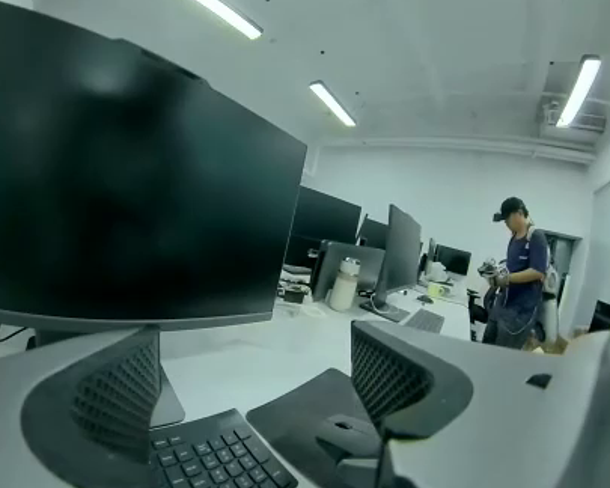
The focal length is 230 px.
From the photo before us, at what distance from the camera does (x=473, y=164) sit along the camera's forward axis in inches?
133.15

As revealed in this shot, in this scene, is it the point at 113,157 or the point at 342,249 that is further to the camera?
the point at 342,249

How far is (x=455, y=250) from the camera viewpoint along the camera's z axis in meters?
3.32

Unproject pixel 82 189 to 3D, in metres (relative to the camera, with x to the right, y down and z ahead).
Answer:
(-0.213, -0.047, 0.153)

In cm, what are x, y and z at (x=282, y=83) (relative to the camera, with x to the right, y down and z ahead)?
(-31.1, -268.9, 325.0)

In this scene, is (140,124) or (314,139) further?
(314,139)

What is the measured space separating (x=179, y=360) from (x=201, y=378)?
5.6 centimetres

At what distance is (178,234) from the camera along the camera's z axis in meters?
0.24

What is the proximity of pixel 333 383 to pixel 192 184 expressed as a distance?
0.45 meters

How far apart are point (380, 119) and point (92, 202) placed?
190.10 inches

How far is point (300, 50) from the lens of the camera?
2482 mm

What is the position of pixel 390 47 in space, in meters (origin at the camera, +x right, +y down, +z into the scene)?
(1.189, -2.420, 2.223)

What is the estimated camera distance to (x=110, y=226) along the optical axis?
0.18 m

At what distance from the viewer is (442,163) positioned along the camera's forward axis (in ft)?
11.95

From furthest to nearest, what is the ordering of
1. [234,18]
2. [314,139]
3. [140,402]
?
[314,139], [234,18], [140,402]

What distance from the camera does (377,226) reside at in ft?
5.97

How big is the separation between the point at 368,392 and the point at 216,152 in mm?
281

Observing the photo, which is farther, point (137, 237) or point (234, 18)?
point (234, 18)

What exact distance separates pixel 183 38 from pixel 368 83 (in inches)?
113.67

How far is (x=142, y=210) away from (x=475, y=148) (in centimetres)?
448.6

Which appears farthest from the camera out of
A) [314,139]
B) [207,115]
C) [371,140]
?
[314,139]

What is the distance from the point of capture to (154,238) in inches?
8.76

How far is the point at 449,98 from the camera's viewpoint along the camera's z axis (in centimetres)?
291.7
